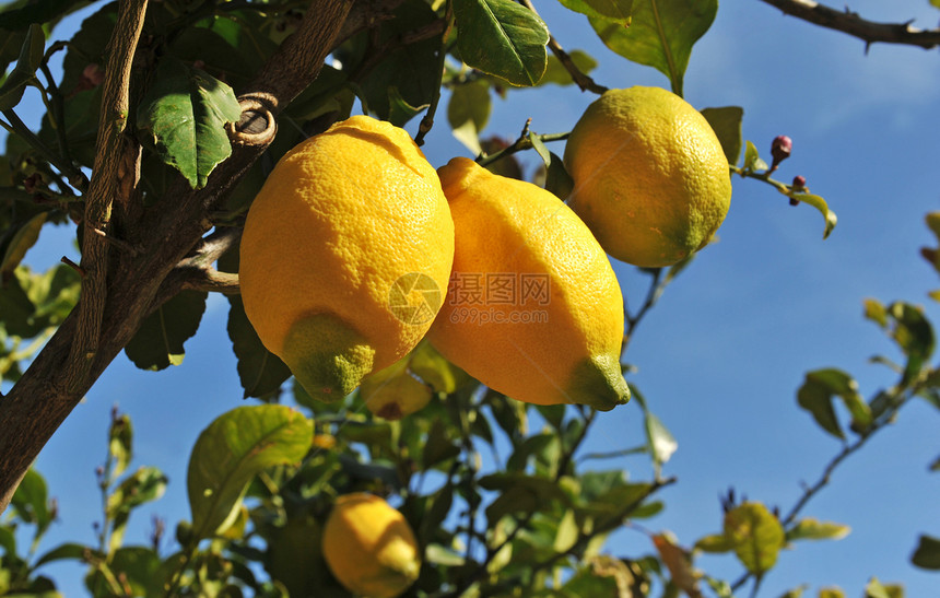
### Which one is closer to the lens, the green leaf at pixel (239, 458) or the yellow lemon at pixel (347, 254), in this image? Answer in a sentence.
Of the green leaf at pixel (239, 458) and the yellow lemon at pixel (347, 254), the lower depth value goes to the yellow lemon.

### Would the yellow lemon at pixel (347, 254) go between two walls 100 mm apart?
yep

### Estimate the real-world distance between the yellow lemon at pixel (347, 254) and the green leaf at pixel (239, 458). Reply in plain English.
Straight-line distance, the yellow lemon at pixel (347, 254) to the green leaf at pixel (239, 458): 204 mm.

